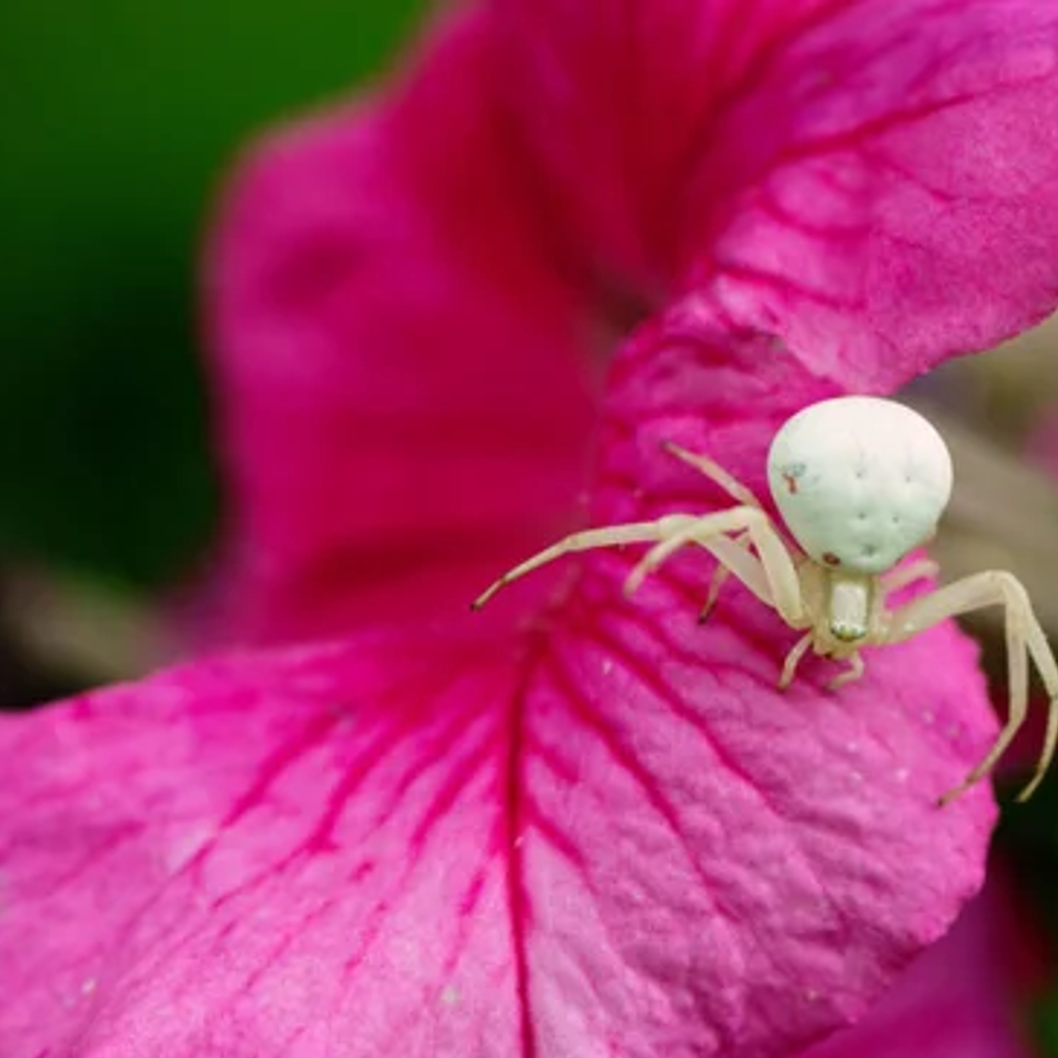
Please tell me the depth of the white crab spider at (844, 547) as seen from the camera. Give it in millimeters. It's about 124mm away.
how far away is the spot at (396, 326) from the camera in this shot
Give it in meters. Somewhere near 0.172m.
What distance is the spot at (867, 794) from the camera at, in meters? Roughly 0.121m from the viewpoint.
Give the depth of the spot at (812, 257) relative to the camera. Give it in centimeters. The camera is 12.7cm from the spot at (812, 257).
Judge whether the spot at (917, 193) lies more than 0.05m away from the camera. Yes.
